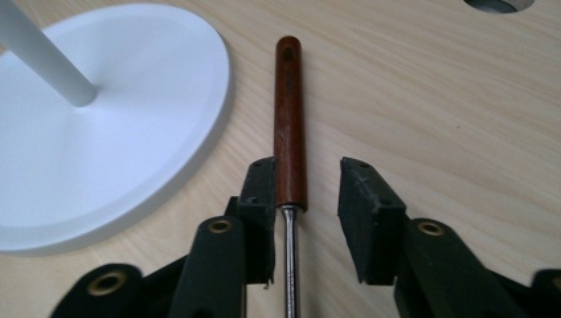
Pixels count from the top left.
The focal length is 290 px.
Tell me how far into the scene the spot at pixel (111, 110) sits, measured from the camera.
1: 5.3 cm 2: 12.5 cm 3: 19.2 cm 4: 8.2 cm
3
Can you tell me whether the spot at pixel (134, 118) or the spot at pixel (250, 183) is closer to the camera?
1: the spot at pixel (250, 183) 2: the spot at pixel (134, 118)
1
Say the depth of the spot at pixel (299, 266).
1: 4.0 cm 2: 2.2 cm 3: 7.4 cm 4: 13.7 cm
4
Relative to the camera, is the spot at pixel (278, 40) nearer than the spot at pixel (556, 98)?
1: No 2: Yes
1
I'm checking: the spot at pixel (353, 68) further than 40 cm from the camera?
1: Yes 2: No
2
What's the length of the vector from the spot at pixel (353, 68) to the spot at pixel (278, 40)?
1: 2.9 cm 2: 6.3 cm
2
